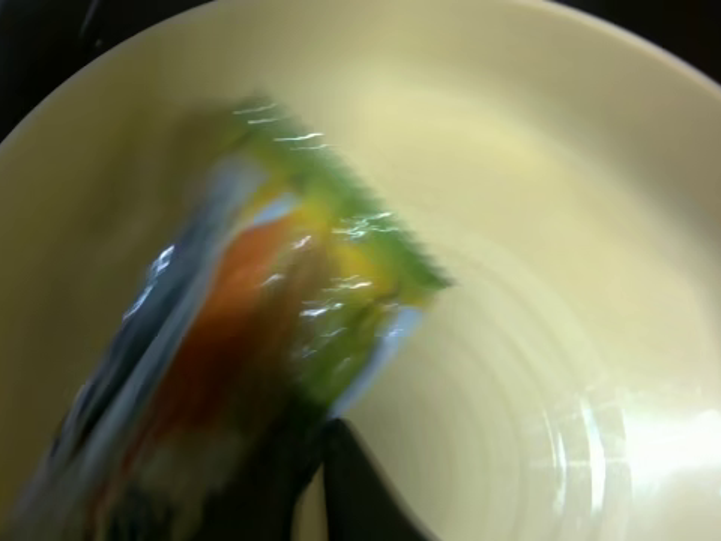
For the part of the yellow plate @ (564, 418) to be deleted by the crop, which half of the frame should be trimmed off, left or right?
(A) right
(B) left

A

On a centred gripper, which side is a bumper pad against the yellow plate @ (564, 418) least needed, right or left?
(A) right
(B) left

B

